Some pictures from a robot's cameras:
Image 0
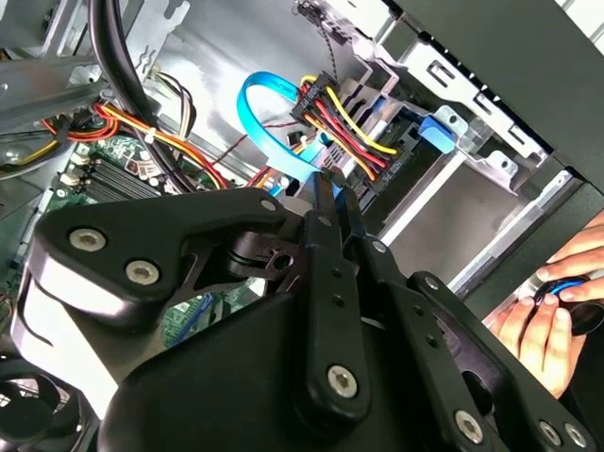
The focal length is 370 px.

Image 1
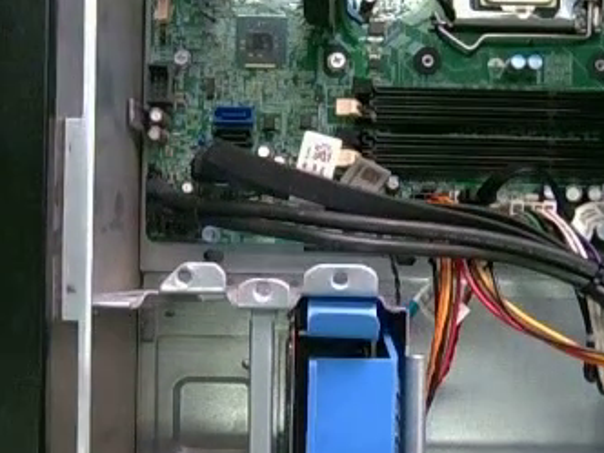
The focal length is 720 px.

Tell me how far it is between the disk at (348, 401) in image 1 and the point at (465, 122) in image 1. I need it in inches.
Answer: 6.9 inches or so.
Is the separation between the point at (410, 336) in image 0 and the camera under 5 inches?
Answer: yes
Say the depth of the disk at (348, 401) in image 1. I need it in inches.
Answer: Roughly 6.4 inches from the viewpoint.
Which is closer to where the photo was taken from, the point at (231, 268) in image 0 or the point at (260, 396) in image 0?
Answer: The point at (260, 396) in image 0 is closer to the camera.
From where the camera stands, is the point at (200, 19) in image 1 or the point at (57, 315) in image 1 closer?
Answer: Looks like the point at (57, 315) in image 1.
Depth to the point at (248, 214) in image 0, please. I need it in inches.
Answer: 4.1 inches, roughly.
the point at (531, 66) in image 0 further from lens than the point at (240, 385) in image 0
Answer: yes
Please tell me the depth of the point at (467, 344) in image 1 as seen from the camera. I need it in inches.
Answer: It's 12.6 inches away.
